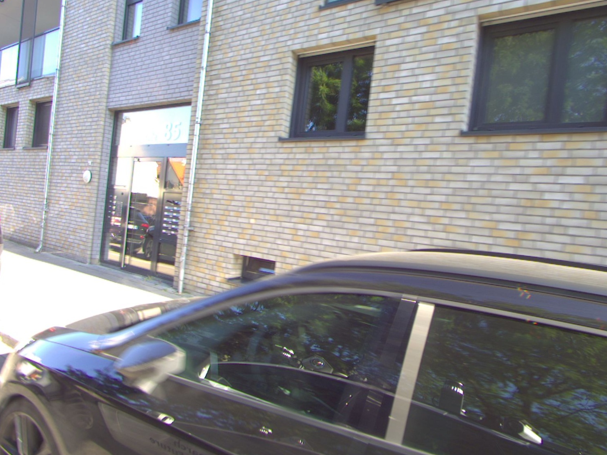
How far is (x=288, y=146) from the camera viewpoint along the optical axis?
592 cm

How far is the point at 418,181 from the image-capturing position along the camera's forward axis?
15.5ft

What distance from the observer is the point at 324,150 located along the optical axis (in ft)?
18.1

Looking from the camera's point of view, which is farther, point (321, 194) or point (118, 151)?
point (118, 151)

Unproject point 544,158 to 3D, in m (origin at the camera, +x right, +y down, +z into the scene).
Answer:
(2.42, -0.67, 3.97)

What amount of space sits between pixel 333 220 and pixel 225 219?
81.3 inches

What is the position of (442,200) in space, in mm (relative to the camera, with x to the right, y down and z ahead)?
(1580, -299, 4543)

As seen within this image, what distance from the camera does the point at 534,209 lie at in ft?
13.0

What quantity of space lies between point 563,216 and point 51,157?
10994 mm

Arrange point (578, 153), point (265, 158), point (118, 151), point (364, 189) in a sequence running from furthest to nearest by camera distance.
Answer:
1. point (118, 151)
2. point (265, 158)
3. point (364, 189)
4. point (578, 153)

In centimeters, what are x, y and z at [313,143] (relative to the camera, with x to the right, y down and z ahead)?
(15, -112, 566)

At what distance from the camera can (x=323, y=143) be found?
558 cm

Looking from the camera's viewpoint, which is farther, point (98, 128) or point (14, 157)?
point (14, 157)

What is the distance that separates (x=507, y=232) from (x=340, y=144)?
2353 millimetres

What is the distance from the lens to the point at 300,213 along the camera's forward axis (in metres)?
5.73

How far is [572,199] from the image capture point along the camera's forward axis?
12.5 ft

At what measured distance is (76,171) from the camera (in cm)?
956

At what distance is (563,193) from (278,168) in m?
3.64

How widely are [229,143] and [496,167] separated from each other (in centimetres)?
407

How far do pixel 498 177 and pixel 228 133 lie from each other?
4.20m

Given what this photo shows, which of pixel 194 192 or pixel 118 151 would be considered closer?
pixel 194 192

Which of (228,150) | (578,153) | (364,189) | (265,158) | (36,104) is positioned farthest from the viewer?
(36,104)

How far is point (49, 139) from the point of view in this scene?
10233 mm
